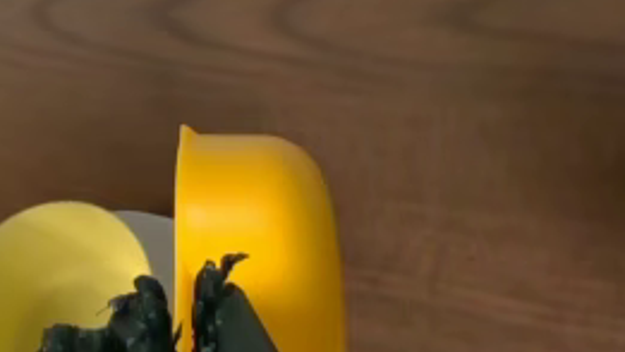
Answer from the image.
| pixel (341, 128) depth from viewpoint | 17.3 in |
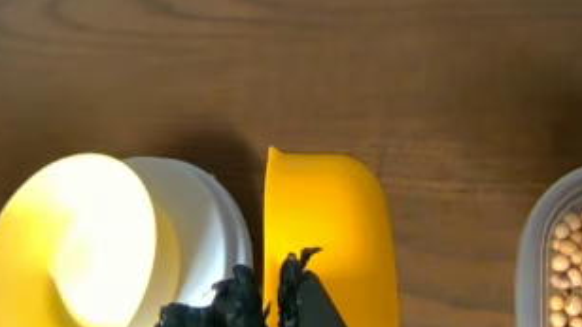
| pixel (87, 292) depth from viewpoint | 14.3 in |
